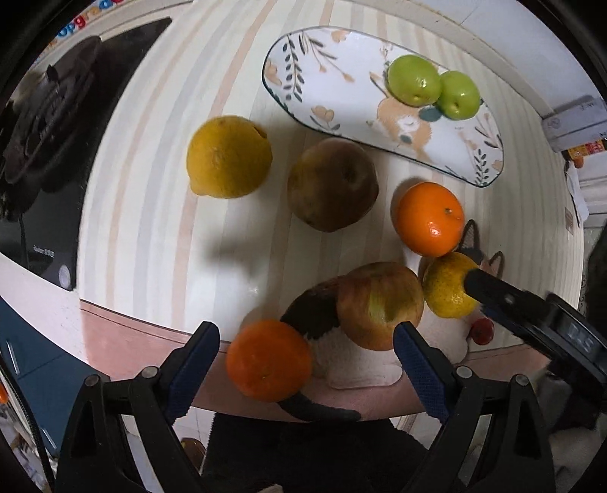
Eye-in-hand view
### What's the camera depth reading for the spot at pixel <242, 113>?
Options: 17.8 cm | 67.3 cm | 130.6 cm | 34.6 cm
17.8 cm

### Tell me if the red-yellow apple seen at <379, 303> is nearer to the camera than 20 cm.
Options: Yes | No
Yes

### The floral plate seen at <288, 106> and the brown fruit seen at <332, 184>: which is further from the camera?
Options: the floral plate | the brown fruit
the floral plate

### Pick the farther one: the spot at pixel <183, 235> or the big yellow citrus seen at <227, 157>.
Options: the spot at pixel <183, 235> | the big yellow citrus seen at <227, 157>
the spot at pixel <183, 235>

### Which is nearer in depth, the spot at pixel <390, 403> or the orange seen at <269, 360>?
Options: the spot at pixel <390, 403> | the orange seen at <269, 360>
the orange seen at <269, 360>

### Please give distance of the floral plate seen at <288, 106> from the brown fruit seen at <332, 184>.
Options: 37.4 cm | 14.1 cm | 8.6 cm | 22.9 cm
8.6 cm

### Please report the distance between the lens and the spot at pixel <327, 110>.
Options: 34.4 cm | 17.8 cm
17.8 cm

